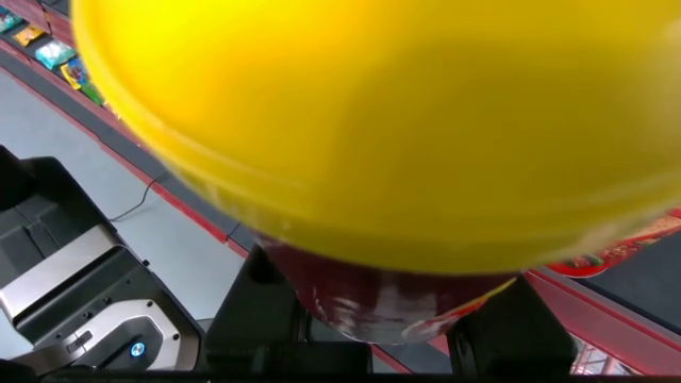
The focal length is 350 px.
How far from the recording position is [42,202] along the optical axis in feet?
1.617

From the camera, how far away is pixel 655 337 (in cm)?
23.0

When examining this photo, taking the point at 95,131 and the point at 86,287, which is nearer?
the point at 86,287

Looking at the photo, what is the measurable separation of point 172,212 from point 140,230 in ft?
0.470

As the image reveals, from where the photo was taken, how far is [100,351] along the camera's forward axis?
1.337ft

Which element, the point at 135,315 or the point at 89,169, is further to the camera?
the point at 89,169

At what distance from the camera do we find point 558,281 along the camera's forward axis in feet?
0.821

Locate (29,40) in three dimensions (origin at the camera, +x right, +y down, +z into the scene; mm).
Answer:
(-1067, -530, 1216)

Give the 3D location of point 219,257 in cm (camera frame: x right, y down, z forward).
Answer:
(-43.7, 24.3, 130.6)

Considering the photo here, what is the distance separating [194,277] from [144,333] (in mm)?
927

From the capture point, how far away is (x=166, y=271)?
1319 mm

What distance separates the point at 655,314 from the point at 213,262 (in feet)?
4.197

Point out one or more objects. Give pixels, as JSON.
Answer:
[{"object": "big yellow lid", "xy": [404, 128]}]

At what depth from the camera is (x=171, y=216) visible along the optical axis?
55.57 inches

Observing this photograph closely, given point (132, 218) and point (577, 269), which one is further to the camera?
point (132, 218)

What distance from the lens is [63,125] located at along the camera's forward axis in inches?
66.27

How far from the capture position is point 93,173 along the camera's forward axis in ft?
5.034

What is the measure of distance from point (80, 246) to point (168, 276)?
932 mm
